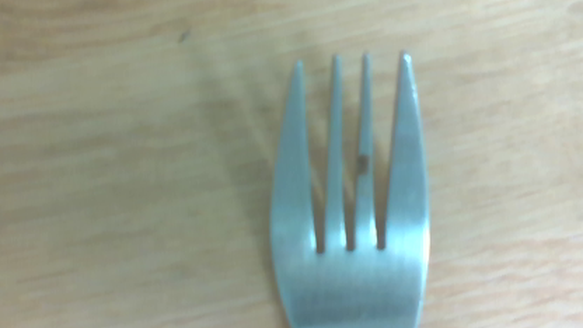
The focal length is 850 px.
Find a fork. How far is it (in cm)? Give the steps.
Location: (351, 295)
Edges: (278, 285), (423, 285)
Apparent size = 423 − 278 = 145 px
Physical size ≈ 2.5 cm
Distance from the camera = focal length × physical size / apparent size = 850 × 2.5 / 145 = 14.7 cm
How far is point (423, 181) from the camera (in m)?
0.150
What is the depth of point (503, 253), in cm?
15.3
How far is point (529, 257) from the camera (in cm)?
15.3
